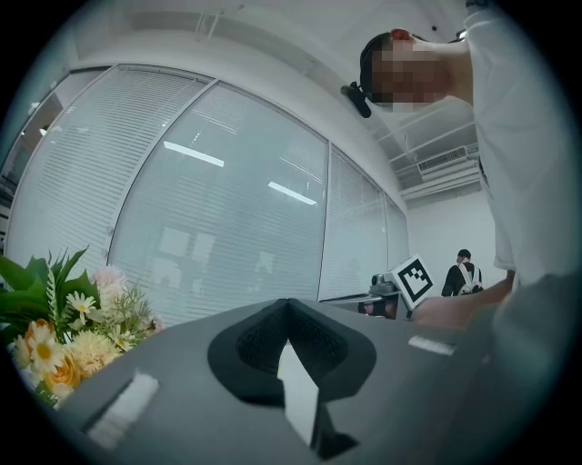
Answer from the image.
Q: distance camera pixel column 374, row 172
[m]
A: Pixel column 374, row 172 sits about 1.568 m away.
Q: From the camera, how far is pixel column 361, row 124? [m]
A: Approximately 1.768 m.
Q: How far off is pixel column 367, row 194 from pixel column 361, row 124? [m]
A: approx 1.465 m
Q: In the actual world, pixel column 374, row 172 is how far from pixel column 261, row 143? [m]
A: Around 1.530 m, point to point.
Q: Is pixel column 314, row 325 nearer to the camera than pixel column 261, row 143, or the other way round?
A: Looks like pixel column 314, row 325.
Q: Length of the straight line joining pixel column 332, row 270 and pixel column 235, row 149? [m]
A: It comes to 0.947 m.
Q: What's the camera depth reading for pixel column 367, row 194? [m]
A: Looks like 1.340 m.
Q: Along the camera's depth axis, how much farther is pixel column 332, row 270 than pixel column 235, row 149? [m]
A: Estimated 0.218 m.
